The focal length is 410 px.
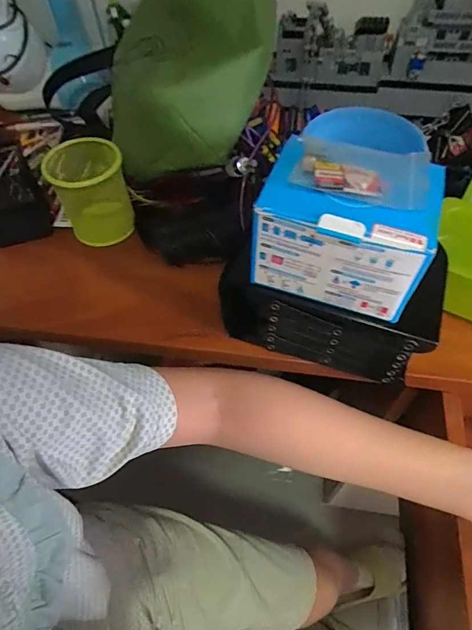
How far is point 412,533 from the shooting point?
0.499 m

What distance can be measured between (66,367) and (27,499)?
0.081 meters

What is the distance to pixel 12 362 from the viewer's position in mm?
235

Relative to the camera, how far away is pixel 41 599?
0.258m

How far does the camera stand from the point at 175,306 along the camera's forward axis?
1.568ft

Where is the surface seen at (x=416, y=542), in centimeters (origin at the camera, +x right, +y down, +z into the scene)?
(22.5, 28.3, 49.4)

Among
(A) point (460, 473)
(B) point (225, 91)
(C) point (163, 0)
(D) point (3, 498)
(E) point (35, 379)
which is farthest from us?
(C) point (163, 0)

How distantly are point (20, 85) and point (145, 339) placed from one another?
54.7cm

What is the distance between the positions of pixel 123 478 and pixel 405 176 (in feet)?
3.530

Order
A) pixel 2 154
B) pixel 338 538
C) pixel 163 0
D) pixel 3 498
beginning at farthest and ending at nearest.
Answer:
pixel 338 538 → pixel 2 154 → pixel 163 0 → pixel 3 498

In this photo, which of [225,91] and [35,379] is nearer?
[35,379]

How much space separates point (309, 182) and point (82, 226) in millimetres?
361

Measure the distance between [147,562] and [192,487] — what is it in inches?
24.92

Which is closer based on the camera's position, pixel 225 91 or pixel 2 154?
pixel 225 91

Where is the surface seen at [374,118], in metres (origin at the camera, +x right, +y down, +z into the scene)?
(0.152, -0.216, 0.456)

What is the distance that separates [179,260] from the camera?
1.682 ft

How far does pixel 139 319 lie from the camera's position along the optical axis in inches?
18.70

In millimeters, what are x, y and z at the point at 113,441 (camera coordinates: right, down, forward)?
(-80, 83, 267)

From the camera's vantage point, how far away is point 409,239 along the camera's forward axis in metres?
0.282

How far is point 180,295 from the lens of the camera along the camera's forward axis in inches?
19.11

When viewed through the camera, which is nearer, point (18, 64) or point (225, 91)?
point (225, 91)

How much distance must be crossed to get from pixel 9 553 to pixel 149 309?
11.54 inches

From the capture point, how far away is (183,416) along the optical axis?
1.047 feet
